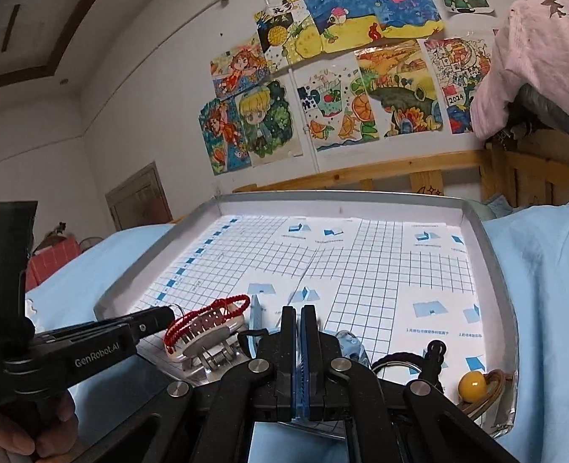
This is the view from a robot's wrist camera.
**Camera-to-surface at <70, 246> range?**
around 157.2 centimeters

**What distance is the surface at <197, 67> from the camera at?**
around 109.8 centimeters

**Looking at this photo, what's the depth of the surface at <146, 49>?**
around 119.6 centimeters

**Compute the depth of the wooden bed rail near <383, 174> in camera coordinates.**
around 87.4 centimeters

